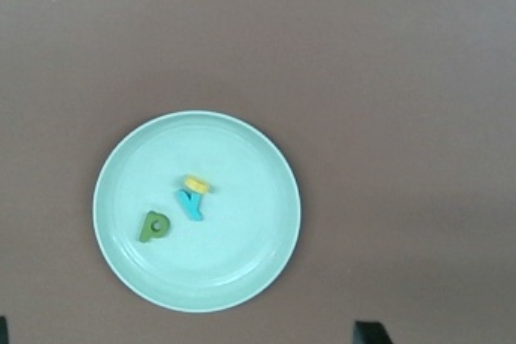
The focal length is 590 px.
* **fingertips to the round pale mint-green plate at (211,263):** 42.8 cm.
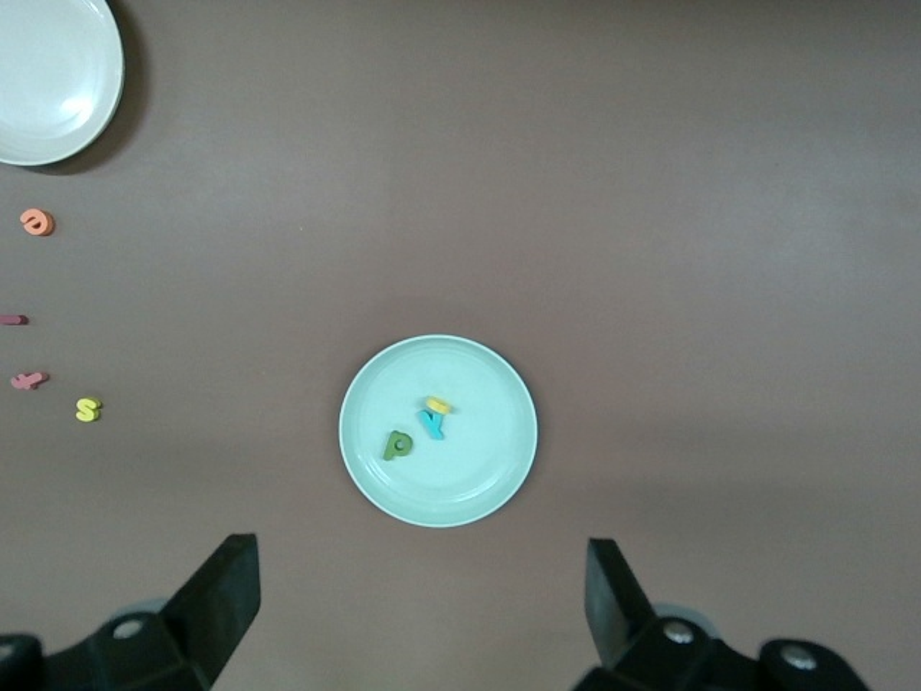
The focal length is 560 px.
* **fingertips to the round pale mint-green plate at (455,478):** 42.7 cm.
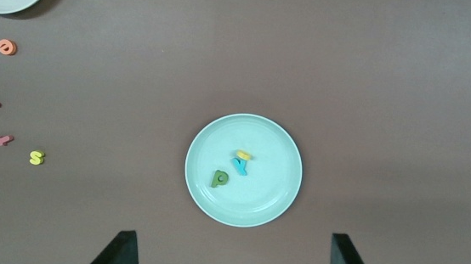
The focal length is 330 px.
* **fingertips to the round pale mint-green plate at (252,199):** 42.8 cm.
